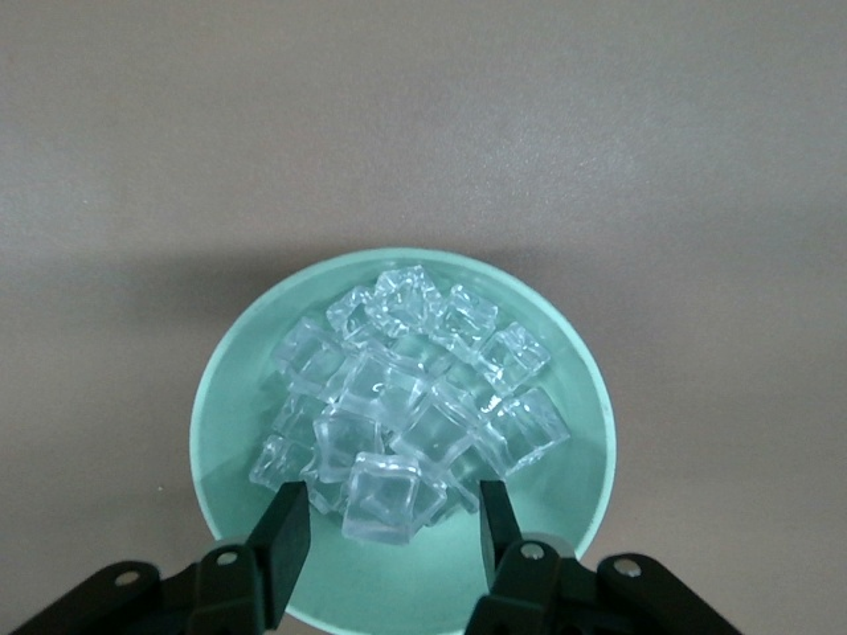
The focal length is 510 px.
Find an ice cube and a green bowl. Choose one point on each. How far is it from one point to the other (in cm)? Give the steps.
Ice cube: at (404, 304), depth ~ 17.2 cm
Green bowl: at (421, 588), depth ~ 18.6 cm
Offset across the image ~ 10.3 cm
Depth offset = 18.6 - 17.2 = 1.4 cm
Distance = sqrt(offset across the image**2 + depth offset**2) = sqrt(10.3**2 + 1.4**2) = 10.4 cm
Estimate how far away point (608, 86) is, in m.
0.190
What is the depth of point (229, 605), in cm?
9.1
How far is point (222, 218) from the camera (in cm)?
20.1
